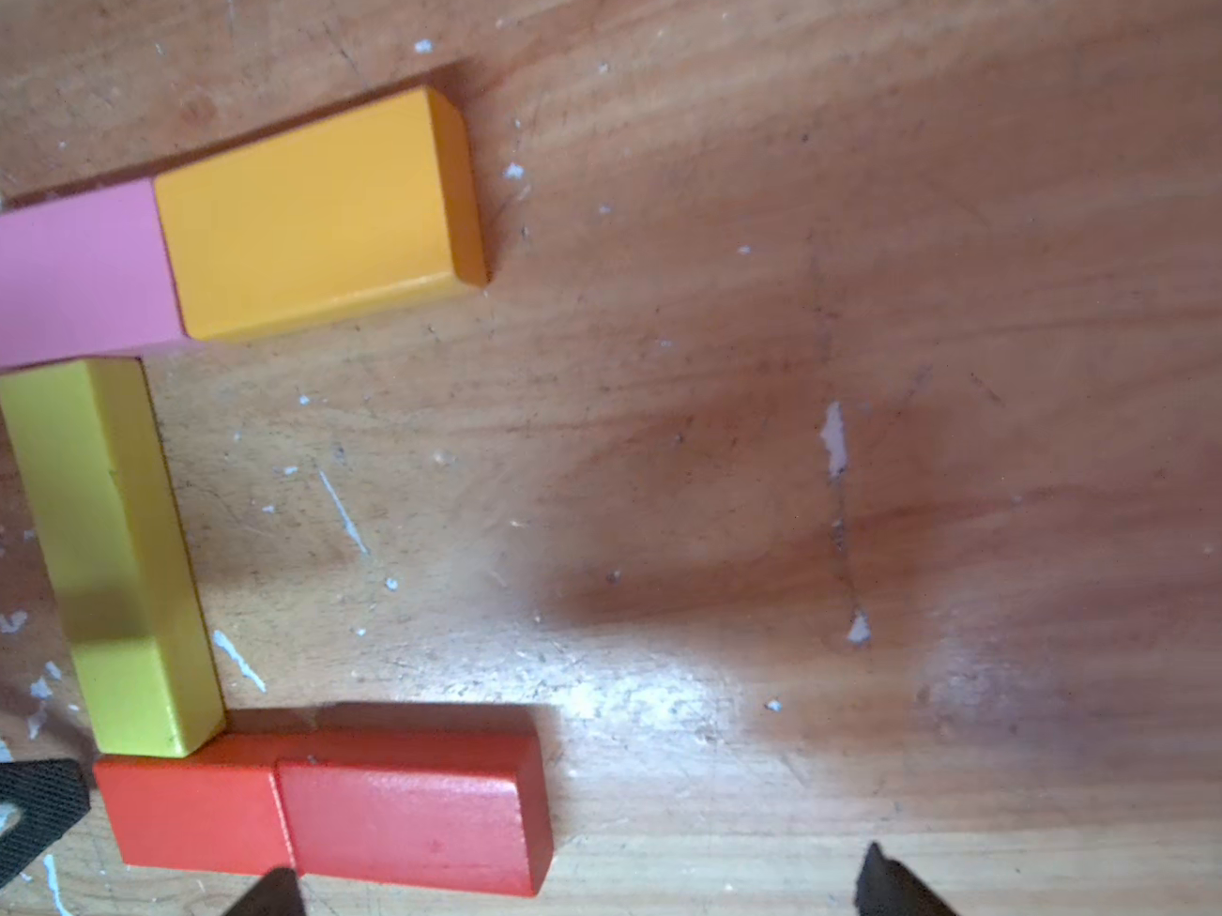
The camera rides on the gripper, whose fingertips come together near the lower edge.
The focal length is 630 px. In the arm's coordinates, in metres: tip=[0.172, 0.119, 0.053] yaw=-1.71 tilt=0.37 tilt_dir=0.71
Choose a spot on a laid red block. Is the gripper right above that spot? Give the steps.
Laid red block: pixel (405, 808)
Going straight down, the gripper lands at: (650, 738)
Error right in the picture ≈ -0.053 m
Error up in the picture ≈ -0.017 m
Picture right, in the arm's axes = (cos(yaw), sin(yaw)) = (cos(-1.71), sin(-1.71)) = (-0.139, -0.990)
Picture up, in the arm's axes = (-sin(yaw), cos(yaw)) = (0.990, -0.139)
Move = error right × picture right + error up × picture up = -0.053 × (-0.139, -0.990) + (-0.017) × (0.990, -0.139) = (-0.009, 0.055) m
Target = tip + move = (0.172, 0.119) + (-0.009, 0.055) = (0.163, 0.174) m
Length of the move = √((-0.009)² + 0.055²) = 0.056 m
Lined up (within 0.02 m)? 0.056 ≥ 0.02, so no
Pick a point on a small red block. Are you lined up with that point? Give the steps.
Small red block: pixel (192, 813)
Going straight down, the gripper lands at: (650, 738)
Error right in the picture ≈ -0.116 m
Error up in the picture ≈ -0.029 m
Picture right, in the arm's axes = (cos(yaw), sin(yaw)) = (cos(-1.71), sin(-1.71)) = (-0.139, -0.990)
Picture up, in the arm's axes = (-sin(yaw), cos(yaw)) = (0.990, -0.139)
Move = error right × picture right + error up × picture up = -0.116 × (-0.139, -0.990) + (-0.029) × (0.990, -0.139) = (-0.013, 0.119) m
Target = tip + move = (0.172, 0.119) + (-0.013, 0.119) = (0.159, 0.238) m
Length of the move = √((-0.013)² + 0.119²) = 0.120 m
Lined up (within 0.02 m)? 0.120 ≥ 0.02, so no
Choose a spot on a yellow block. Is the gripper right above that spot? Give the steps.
Yellow block: pixel (317, 226)
Going straight down, the gripper lands at: (650, 738)
Error right in the picture ≈ -0.063 m
Error up in the picture ≈ 0.098 m
Picture right, in the arm's axes = (cos(yaw), sin(yaw)) = (cos(-1.71), sin(-1.71)) = (-0.139, -0.990)
Picture up, in the arm's axes = (-sin(yaw), cos(yaw)) = (0.990, -0.139)
Move = error right × picture right + error up × picture up = -0.063 × (-0.139, -0.990) + 0.098 × (0.990, -0.139) = (0.106, 0.049) m
Target = tip + move = (0.172, 0.119) + (0.106, 0.049) = (0.278, 0.168) m
Length of the move = √(0.106² + 0.049²) = 0.117 m
Lined up (within 0.02 m)? 0.117 ≥ 0.02, so no
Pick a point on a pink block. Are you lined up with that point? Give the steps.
Pink block: pixel (61, 268)
Going straight down, the gripper lands at: (650, 738)
Error right in the picture ≈ -0.130 m
Error up in the picture ≈ 0.095 m
Picture right, in the arm's axes = (cos(yaw), sin(yaw)) = (cos(-1.71), sin(-1.71)) = (-0.139, -0.990)
Picture up, in the arm's axes = (-sin(yaw), cos(yaw)) = (0.990, -0.139)
Move = error right × picture right + error up × picture up = -0.130 × (-0.139, -0.990) + 0.095 × (0.990, -0.139) = (0.112, 0.115) m
Target = tip + move = (0.172, 0.119) + (0.112, 0.115) = (0.284, 0.234) m
Length of the move = √(0.112² + 0.115²) = 0.161 m
Lined up (within 0.02 m)? 0.161 ≥ 0.02, so no
